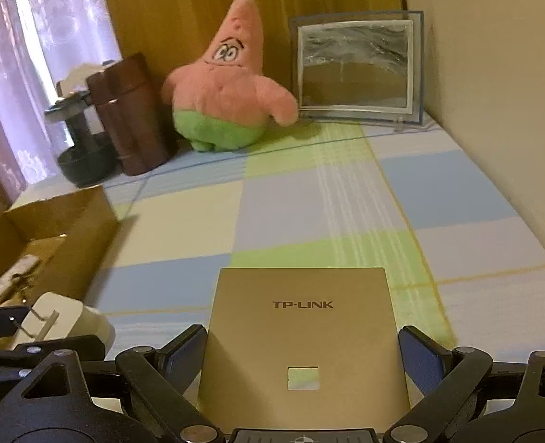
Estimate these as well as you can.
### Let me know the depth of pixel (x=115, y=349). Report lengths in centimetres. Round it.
Around 28cm.

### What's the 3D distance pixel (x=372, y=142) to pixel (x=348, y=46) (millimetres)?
160mm or so.

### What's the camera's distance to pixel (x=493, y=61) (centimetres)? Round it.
Looks like 29cm.

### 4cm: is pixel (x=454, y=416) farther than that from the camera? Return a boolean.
True

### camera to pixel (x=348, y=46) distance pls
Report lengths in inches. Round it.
I'd estimate 19in.

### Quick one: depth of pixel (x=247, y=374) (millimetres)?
Estimated at 123mm.

